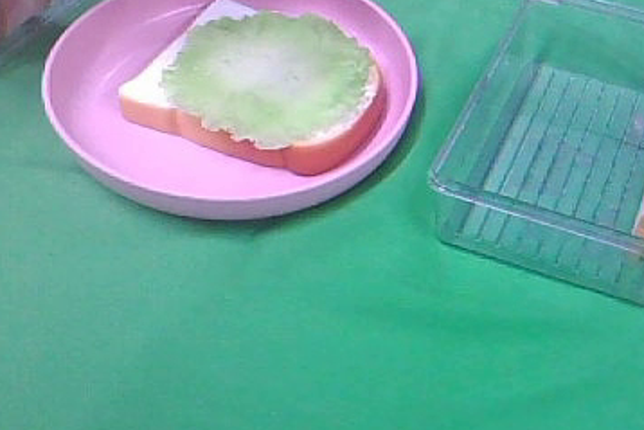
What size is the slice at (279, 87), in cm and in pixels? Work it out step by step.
True size ≈ 13.4 cm
Edge pixels: (163, 48), (377, 120)
Apparent size = √((377 - 163)² + (120 - 48)²) = 226 px
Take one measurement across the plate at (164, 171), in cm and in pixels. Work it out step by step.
True size ≈ 20.2 cm
Edge pixels: (44, 92), (416, 92)
Apparent size = 416 - 44 = 372 px
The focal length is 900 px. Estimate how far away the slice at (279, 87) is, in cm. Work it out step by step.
Depth = focal length × true size / apparent size = 900 × 13.4 / 226 = 53.4 cm
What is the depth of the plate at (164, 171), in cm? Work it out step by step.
Depth = focal length × true size / apparent size = 900 × 20.2 / 372 = 48.9 cm
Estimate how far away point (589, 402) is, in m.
0.412
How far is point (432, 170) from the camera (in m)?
0.442
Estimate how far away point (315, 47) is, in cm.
51.7
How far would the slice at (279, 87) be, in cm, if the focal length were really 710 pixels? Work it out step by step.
Depth = focal length × true size / apparent size = 710 × 13.4 / 226 = 42.1 cm
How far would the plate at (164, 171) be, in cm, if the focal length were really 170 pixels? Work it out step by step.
Depth = focal length × true size / apparent size = 170 × 20.2 / 372 = 9.2 cm
